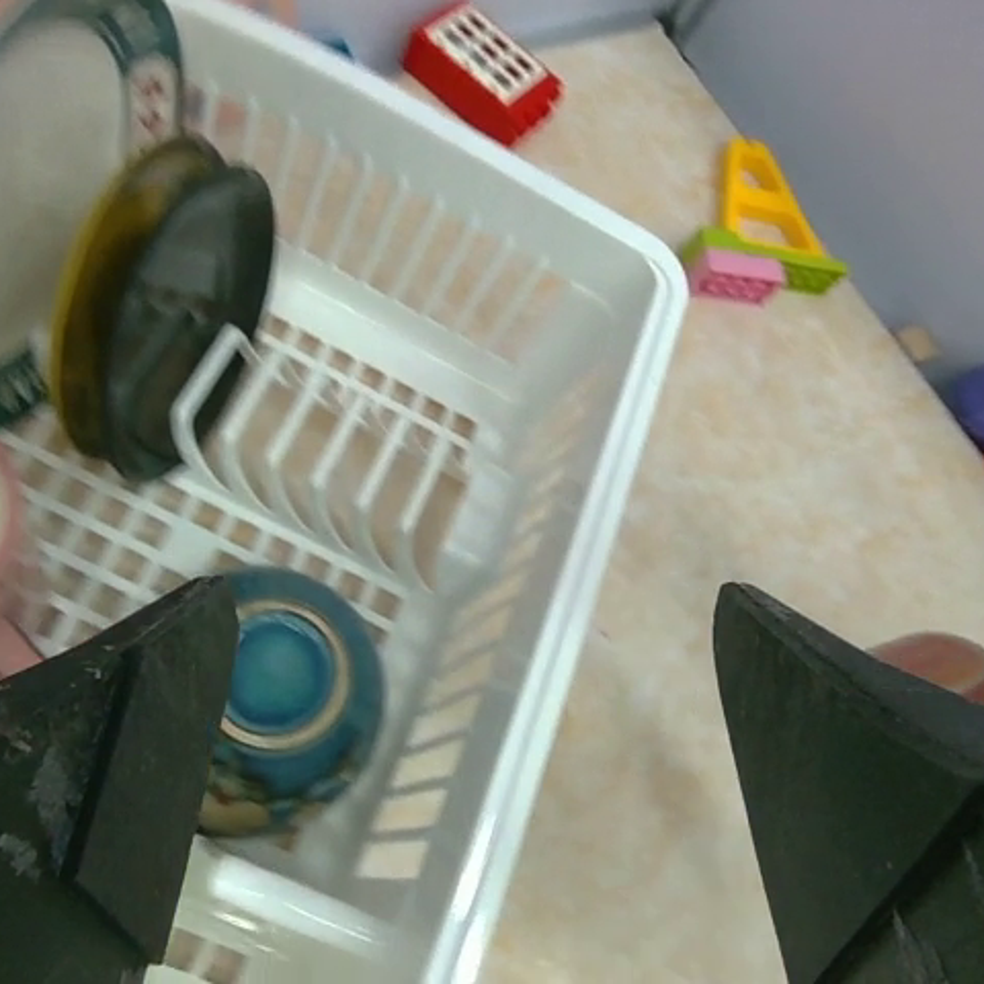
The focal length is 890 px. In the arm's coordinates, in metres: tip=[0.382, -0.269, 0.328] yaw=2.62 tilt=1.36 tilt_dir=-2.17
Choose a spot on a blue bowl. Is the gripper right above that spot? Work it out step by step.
Blue bowl: at (298, 728)
Spot straight below the gripper: (265, 802)
Gap right in the picture ≈ 0.007 m
Gap up in the picture ≈ 0.026 m
Picture right, in the arm's axes = (cos(yaw), sin(yaw)) = (cos(2.62), sin(2.62)) = (-0.867, 0.498)
Picture up, in the arm's axes = (-sin(yaw), cos(yaw)) = (-0.498, -0.867)
Move = gap right · picture right + gap up · picture up = 0.007 · (-0.867, 0.498) + 0.026 · (-0.498, -0.867) = (-0.019, -0.019) m
Goal = tip + move = (0.382, -0.269) + (-0.019, -0.019) = (0.363, -0.288) m
Length of the move = √((-0.019)² + (-0.019)²) = 0.027 m
Lined up (within 0.02 m)? 0.027 ≥ 0.02, so no
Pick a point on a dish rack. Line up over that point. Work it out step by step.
Dish rack: at (419, 456)
Spot straight below the gripper: (265, 802)
Gap right in the picture ≈ 0.070 m
Gap up in the picture ≈ 0.193 m
Picture right, in the arm's axes = (cos(yaw), sin(yaw)) = (cos(2.62), sin(2.62)) = (-0.867, 0.498)
Picture up, in the arm's axes = (-sin(yaw), cos(yaw)) = (-0.498, -0.867)
Move = gap right · picture right + gap up · picture up = 0.070 · (-0.867, 0.498) + 0.193 · (-0.498, -0.867) = (-0.157, -0.132) m
Goal = tip + move = (0.382, -0.269) + (-0.157, -0.132) = (0.225, -0.401) m
Length of the move = √((-0.157)² + (-0.132)²) = 0.205 m
Lined up to begin with (within 0.02 m)? 0.205 ≥ 0.02, so no
